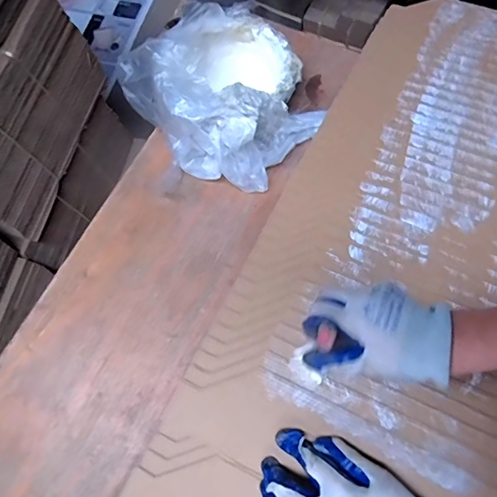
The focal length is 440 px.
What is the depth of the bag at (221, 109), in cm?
63.9
